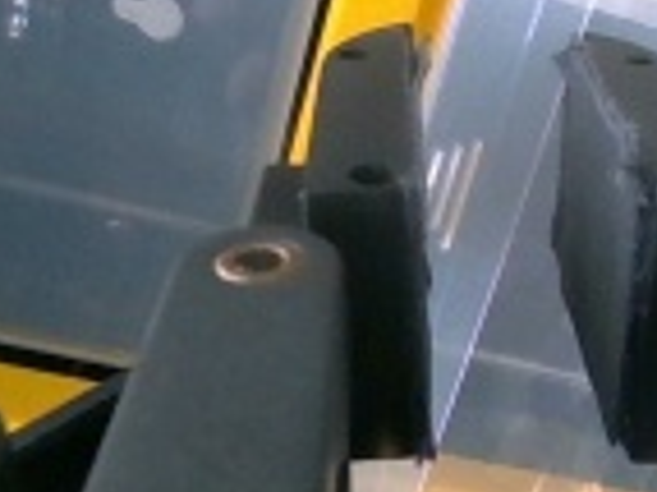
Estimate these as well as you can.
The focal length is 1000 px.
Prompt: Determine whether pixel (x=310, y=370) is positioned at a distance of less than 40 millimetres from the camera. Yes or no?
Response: no

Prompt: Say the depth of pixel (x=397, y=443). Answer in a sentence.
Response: Measured from the camera, pixel (x=397, y=443) is 91 millimetres away.

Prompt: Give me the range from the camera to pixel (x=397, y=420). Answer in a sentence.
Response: The camera is separated from pixel (x=397, y=420) by 90 millimetres.

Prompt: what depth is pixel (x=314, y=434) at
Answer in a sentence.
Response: Pixel (x=314, y=434) has a depth from the camera of 64 millimetres.

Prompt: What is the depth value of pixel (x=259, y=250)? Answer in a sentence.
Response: From where the picture was taken, pixel (x=259, y=250) is about 83 millimetres away.

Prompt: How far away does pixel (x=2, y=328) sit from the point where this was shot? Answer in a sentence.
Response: The depth of pixel (x=2, y=328) is 163 millimetres.

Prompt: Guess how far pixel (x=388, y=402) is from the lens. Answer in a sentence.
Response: From where the picture was taken, pixel (x=388, y=402) is about 90 millimetres away.

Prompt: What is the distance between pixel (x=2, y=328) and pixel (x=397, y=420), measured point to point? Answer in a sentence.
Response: The distance from pixel (x=2, y=328) to pixel (x=397, y=420) is 92 millimetres.

